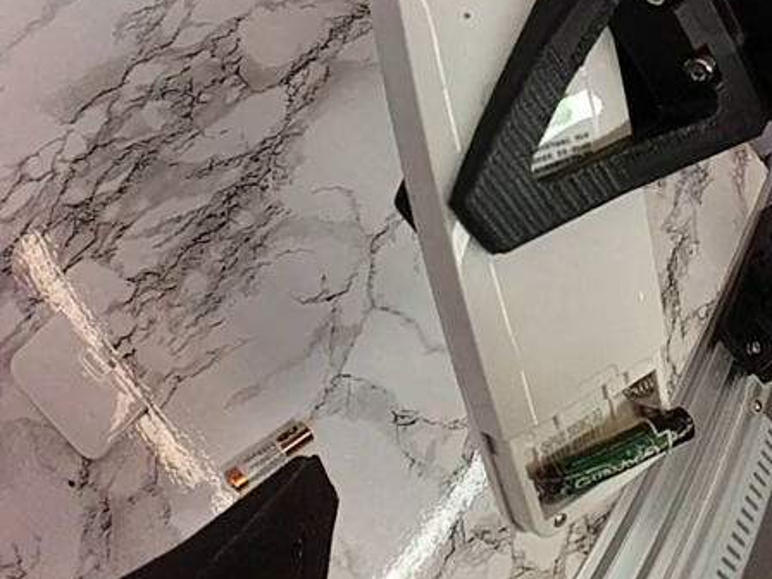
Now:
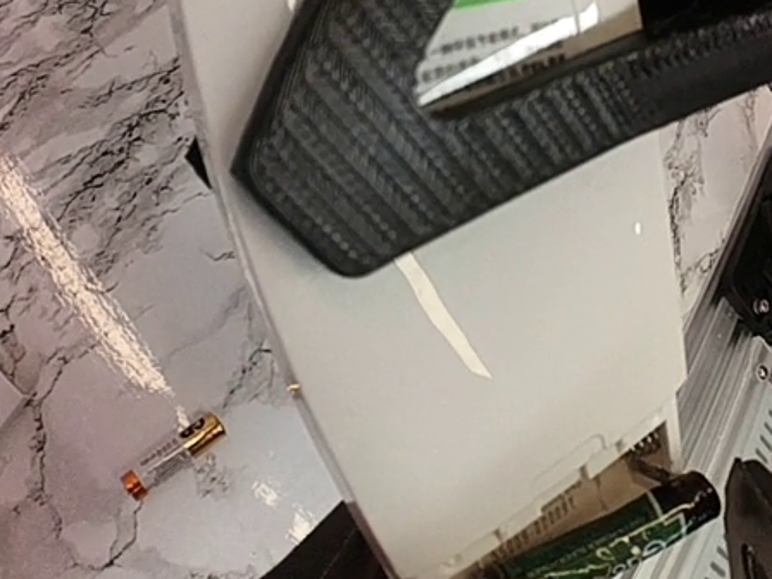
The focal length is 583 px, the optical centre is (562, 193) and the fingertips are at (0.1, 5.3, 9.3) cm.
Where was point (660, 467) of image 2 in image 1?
[654, 407]
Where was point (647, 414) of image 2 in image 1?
[643, 357]
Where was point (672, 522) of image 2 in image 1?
[663, 435]
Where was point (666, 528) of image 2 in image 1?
[659, 438]
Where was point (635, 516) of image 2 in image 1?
[638, 431]
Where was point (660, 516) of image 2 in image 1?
[655, 432]
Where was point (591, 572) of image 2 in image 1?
[611, 465]
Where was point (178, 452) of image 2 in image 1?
[275, 452]
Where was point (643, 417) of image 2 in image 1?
[641, 359]
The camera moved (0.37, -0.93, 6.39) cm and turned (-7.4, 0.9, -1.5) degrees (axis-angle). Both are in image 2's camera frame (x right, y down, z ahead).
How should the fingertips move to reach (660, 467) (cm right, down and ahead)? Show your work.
Match in image 1: (654, 407)
Lens distortion: noticeable, but triangulation still works here
Corrected for the turn = (654, 407) rotated by (7.4, -0.9, 1.5) degrees = (637, 327)
Parallax in y = 327 - 467 = -140 px
Pixels from centre = 327 - 193 = 134 px
Depth = (focal length · move down - pixels from centre · move ahead) / parallax = (583 · (-0.93) - 134 · 6.39) / (-140) = (-542.19 - 856.26) / (-140) = -1398.45 / (-140) = 10.0 cm
Right of the camera ≈ 1.9 cm
Down from the camera ≈ 5.1 cm
From the fingertips = (right, down, depth) - fingertips = (1.9, 5.1, 10.0) - (0.1, 5.3, 9.3) = (1.8, -0.2, 0.7) cm
Between the fingers? maybe
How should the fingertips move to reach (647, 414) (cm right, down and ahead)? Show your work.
Match in image 1: (643, 357)
Lens distortion: small
Corrected for the turn = (643, 357) rotated by (7.4, -0.9, 1.5) degrees = (628, 280)
Parallax in y = 280 - 414 = -134 px
Pixels from centre = 280 - 193 = 87 px
Depth = (focal length · move down - pixels from centre · move ahead) / parallax = (583 · (-0.93) - 87 · 6.39) / (-134) = (-542.19 - 555.93) / (-134) = -1098.12 / (-134) = 8.2 cm
Right of the camera ≈ 1.3 cm
Down from the camera ≈ 3.3 cm
From the fingertips = (right, down, depth) - fingertips = (1.3, 3.3, 8.2) - (0.1, 5.3, 9.3) = (1.2, -2.0, -1.1) cm
Between the fingers? no
